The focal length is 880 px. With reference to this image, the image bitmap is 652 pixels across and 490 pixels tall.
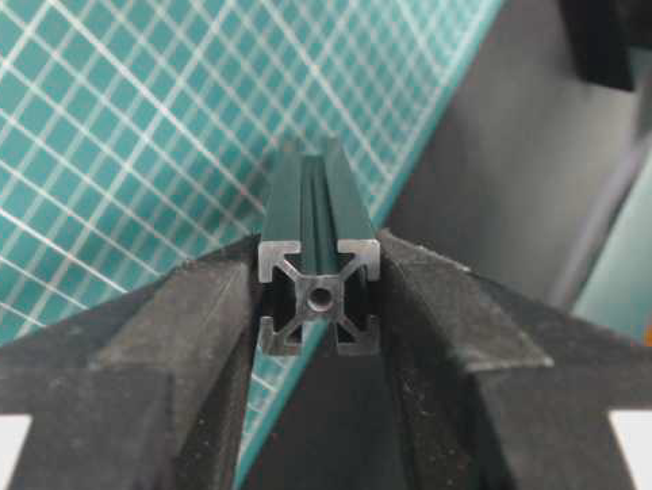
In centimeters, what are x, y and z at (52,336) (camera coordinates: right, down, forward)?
(-3.0, 1.0, 9.6)

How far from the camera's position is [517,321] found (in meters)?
0.103

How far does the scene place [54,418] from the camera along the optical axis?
0.078 m

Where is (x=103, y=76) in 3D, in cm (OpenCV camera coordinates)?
(-4.8, -3.6, 18.8)

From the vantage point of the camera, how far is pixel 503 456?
78mm

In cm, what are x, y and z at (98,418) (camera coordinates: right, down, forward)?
(-2.0, 1.6, 7.9)

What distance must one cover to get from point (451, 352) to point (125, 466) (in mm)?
39

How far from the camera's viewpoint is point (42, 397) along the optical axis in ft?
0.264

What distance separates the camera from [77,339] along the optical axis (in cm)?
9.5

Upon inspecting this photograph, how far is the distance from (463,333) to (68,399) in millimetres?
44

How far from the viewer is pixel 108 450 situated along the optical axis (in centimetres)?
7.7

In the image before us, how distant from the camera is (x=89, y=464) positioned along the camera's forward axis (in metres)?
0.076

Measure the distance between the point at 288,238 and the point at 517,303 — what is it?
0.142 feet

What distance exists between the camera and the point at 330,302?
0.461ft

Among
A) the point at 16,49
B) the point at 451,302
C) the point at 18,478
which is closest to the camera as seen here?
the point at 18,478

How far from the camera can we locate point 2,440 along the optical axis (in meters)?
0.077

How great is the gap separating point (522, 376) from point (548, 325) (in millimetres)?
17

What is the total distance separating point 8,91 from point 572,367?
0.418 feet

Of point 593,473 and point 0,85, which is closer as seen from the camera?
point 593,473

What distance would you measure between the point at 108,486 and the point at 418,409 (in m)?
0.054

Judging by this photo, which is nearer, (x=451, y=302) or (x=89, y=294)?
(x=451, y=302)

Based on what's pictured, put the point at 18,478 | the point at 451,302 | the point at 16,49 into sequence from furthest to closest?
1. the point at 16,49
2. the point at 451,302
3. the point at 18,478
